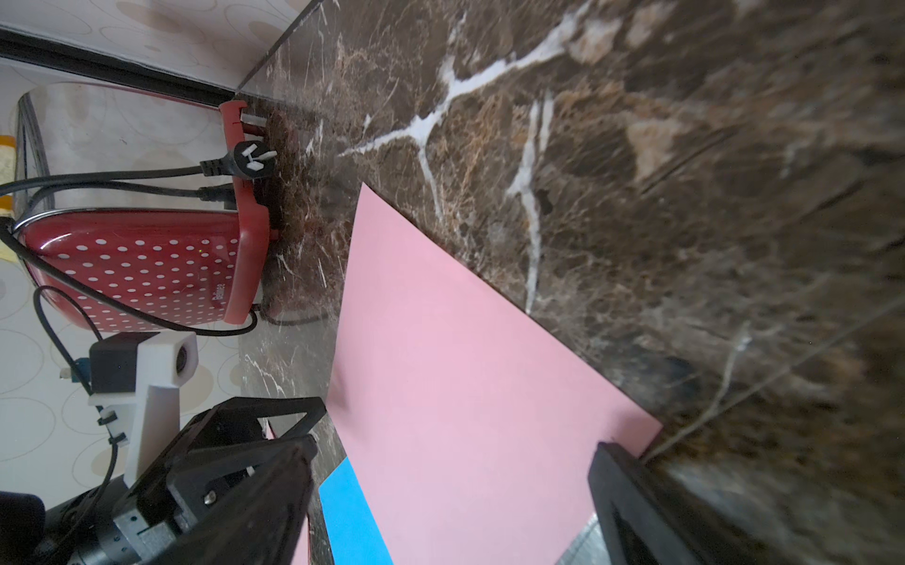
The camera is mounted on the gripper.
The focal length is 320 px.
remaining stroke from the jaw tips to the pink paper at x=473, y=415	0.04m
